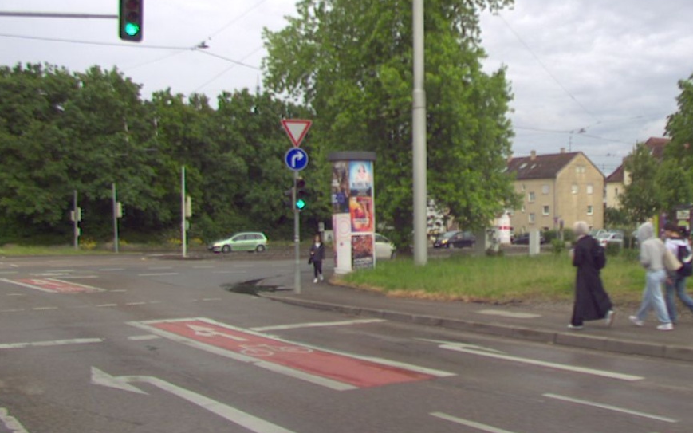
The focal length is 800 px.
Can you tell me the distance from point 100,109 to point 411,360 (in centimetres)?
5441

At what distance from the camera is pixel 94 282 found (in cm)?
2781

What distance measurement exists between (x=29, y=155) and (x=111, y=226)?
8.17 m

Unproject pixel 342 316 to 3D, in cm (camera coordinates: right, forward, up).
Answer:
(-6, 1709, -208)

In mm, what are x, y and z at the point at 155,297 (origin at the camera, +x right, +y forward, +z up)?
(-5325, 23039, -2218)

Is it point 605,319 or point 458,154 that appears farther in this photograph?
point 458,154

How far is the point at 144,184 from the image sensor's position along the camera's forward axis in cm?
6267

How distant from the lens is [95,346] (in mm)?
12450

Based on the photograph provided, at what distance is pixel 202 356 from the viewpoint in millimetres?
11324

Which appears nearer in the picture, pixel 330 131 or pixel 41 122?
pixel 330 131

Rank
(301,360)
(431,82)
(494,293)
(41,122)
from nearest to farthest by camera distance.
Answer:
(301,360) → (494,293) → (431,82) → (41,122)

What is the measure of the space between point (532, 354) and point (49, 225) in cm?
5446

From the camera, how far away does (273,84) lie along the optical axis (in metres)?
34.4

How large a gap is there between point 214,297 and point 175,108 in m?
45.0

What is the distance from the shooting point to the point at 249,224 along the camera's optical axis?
6943 cm

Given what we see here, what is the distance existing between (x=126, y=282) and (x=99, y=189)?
32.9 m

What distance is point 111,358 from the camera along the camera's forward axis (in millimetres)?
11196

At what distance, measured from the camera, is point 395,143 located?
101ft

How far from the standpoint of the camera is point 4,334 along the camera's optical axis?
14.1 metres

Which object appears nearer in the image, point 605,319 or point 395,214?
point 605,319

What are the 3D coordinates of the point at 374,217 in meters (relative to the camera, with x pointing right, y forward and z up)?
(0.96, 26.34, -0.03)

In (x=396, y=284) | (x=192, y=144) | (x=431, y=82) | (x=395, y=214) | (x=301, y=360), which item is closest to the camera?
(x=301, y=360)

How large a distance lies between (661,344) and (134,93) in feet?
198
